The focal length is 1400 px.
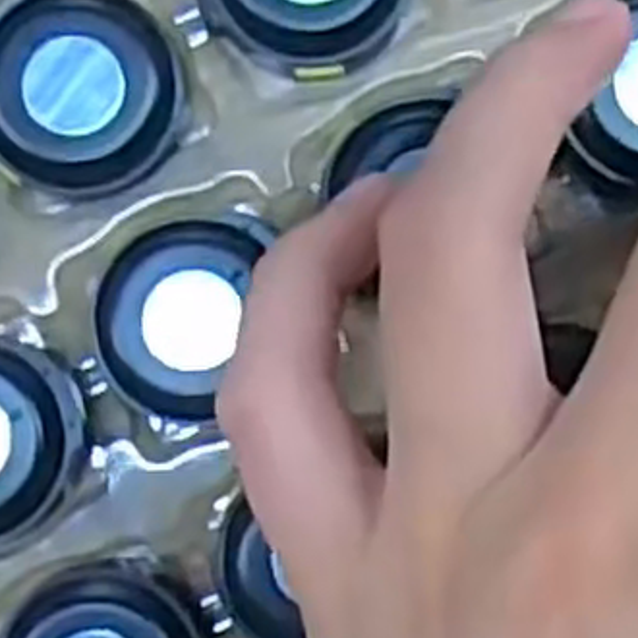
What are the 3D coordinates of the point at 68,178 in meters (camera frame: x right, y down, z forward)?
(-0.035, -0.020, 0.199)

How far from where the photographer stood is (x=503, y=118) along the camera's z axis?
0.532ft

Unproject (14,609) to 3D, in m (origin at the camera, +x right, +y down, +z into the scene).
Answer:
(-0.042, 0.041, 0.198)

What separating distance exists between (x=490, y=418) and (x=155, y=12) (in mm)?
90

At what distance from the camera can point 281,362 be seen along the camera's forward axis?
0.541 feet

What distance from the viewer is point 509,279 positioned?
157mm

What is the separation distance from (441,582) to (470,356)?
0.081 ft

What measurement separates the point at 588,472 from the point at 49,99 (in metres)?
0.098

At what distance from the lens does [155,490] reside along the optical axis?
199 millimetres

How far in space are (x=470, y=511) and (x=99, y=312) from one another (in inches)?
2.83

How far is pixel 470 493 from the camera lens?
0.150 m

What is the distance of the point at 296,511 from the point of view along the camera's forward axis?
0.532 ft

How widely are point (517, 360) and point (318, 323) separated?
0.027 m

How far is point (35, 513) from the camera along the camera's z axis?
0.198 meters

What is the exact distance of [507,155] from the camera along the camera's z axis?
159mm

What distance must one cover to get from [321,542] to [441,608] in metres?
0.020

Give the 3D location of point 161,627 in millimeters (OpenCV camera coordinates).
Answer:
(-22, 43, 196)

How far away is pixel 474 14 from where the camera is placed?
211 mm
